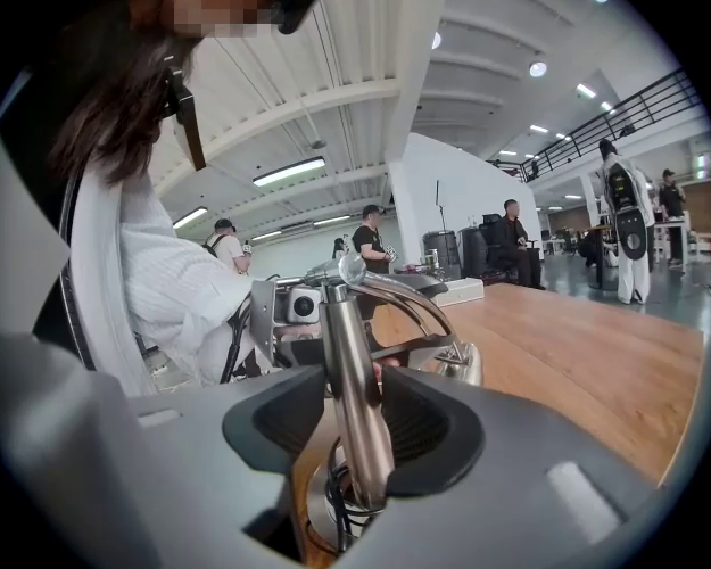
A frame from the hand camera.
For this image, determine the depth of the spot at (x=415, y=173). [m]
2.98 metres

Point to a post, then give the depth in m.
(x=340, y=337), 0.07 metres

